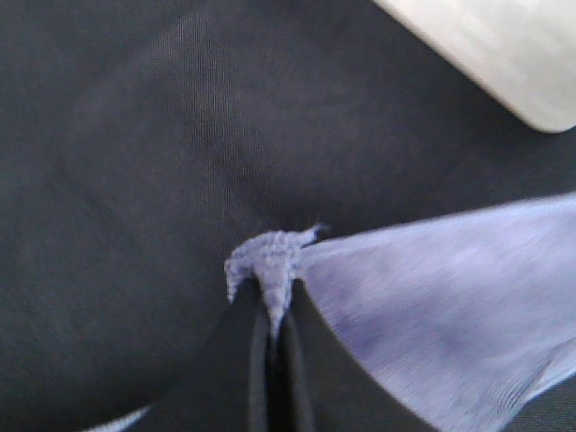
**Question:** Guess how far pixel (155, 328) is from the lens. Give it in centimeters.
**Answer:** roughly 45.4 centimeters

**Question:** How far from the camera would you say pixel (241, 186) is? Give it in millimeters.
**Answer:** roughly 491 millimeters

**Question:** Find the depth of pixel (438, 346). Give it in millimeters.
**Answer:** roughly 428 millimeters

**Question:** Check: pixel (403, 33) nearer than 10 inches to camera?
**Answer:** no

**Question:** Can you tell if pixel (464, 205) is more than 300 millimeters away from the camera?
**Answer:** yes

